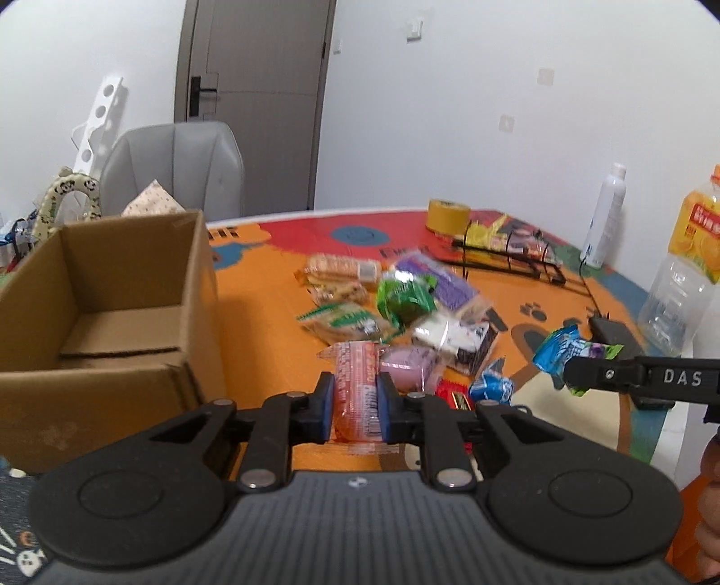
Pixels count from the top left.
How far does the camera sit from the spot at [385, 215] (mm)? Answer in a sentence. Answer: The estimated depth of the spot at [385, 215] from the camera is 638 mm.
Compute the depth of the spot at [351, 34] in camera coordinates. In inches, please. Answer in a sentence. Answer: The distance from the camera to the spot at [351, 34] is 53.6 in.
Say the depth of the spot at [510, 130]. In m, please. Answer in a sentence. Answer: Seen from the camera, the spot at [510, 130] lies at a depth of 0.812 m.
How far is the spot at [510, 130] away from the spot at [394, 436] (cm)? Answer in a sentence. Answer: From the spot at [510, 130] to the spot at [394, 436] it is 99.1 cm.
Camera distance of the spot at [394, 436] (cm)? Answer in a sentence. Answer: In this image, the depth of the spot at [394, 436] is roughly 10.0 cm.
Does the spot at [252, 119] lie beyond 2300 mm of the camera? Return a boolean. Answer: False
